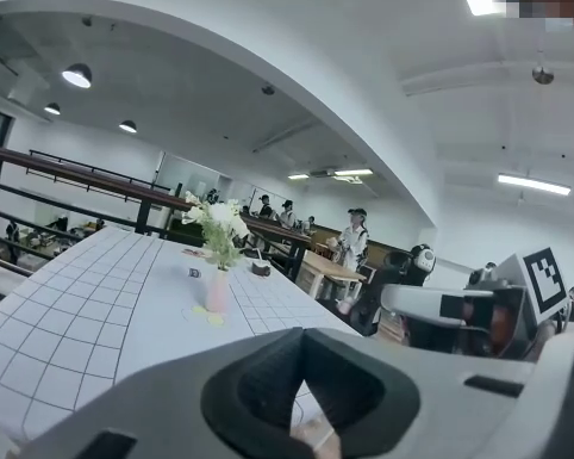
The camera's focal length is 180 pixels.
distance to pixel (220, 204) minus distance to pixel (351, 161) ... -4.20m
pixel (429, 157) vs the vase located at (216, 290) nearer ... the vase located at (216, 290)
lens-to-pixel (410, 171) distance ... 2.39m
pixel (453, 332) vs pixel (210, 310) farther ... pixel (210, 310)
